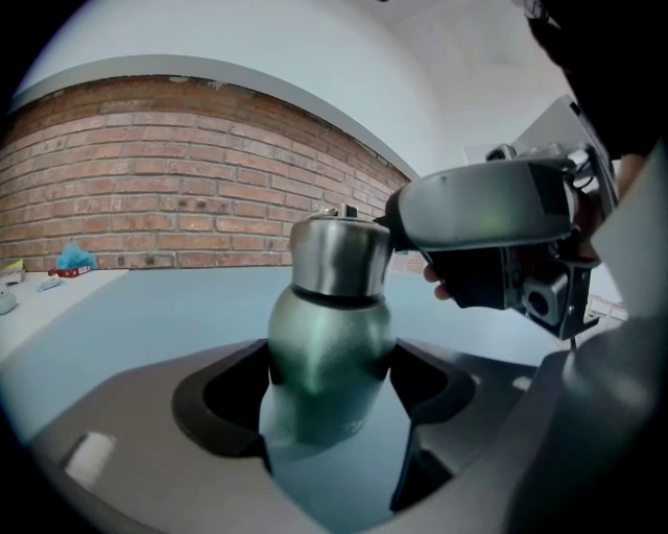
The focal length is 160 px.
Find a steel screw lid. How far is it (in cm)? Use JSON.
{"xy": [338, 256], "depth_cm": 7.2}
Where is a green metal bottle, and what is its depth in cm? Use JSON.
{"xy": [332, 344], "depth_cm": 7.4}
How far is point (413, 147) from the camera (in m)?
0.83
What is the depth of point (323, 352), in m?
0.07
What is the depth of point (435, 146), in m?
1.07
